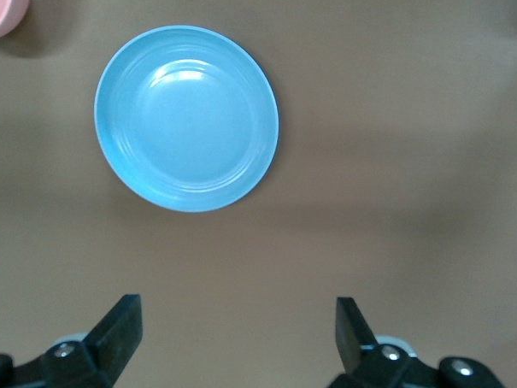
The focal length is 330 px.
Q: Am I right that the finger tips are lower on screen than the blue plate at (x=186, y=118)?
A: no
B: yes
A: B
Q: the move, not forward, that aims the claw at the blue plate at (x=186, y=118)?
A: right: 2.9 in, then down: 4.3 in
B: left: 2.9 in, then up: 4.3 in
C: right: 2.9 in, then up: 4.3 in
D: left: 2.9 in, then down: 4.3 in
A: B
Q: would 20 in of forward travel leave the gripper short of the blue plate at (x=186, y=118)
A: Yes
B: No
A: B
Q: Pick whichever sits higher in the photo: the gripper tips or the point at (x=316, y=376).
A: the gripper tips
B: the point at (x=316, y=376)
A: A
